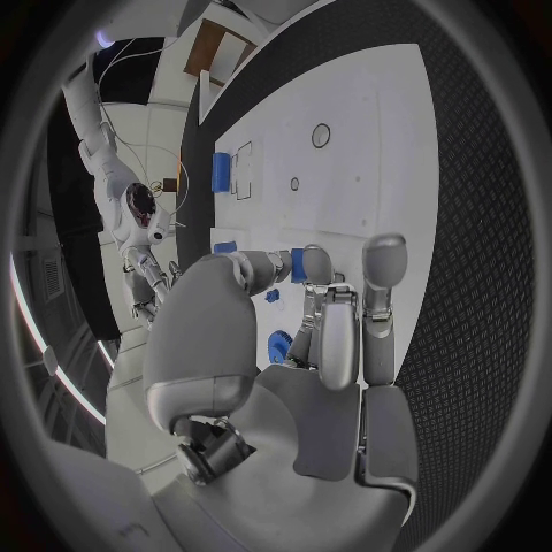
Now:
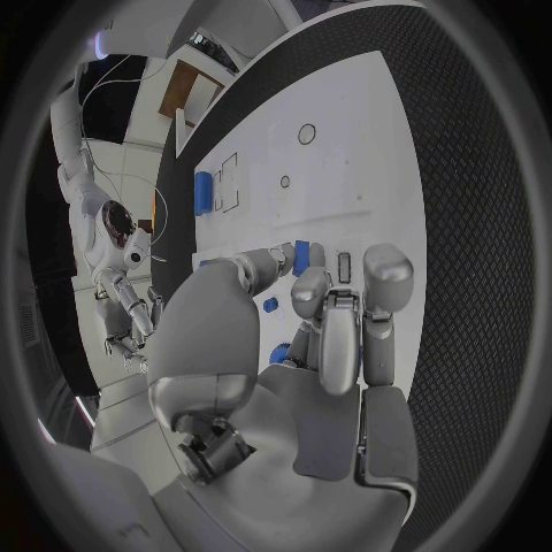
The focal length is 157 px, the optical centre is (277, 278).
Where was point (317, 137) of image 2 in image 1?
[331, 141]
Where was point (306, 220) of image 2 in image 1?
[310, 229]
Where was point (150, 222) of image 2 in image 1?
[175, 181]
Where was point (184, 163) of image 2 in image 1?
[206, 133]
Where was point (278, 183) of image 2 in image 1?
[288, 184]
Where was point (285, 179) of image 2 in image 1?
[295, 182]
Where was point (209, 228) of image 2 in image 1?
[226, 208]
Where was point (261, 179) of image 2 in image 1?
[273, 175]
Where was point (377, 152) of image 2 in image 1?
[393, 175]
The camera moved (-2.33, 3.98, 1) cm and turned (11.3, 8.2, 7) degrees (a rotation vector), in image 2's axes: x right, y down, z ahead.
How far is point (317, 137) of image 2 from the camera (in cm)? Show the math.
Same point in image 1: (331, 141)
Lens distortion: too large to triangulate
Depth by eye ≈ 14.7 cm
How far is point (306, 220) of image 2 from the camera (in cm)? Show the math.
Same point in image 1: (310, 229)
Lens distortion: too large to triangulate
Depth by eye ≈ 16.6 cm
